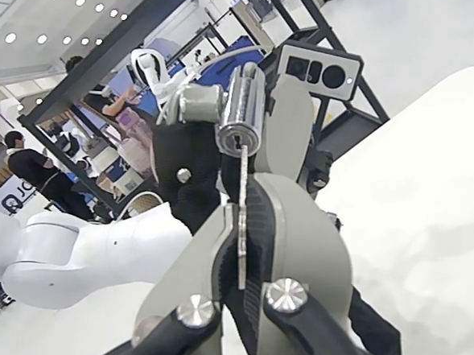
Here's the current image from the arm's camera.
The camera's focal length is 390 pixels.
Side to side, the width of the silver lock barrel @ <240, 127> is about 0.7 inches.
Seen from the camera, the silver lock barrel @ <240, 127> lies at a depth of 6.0 inches.
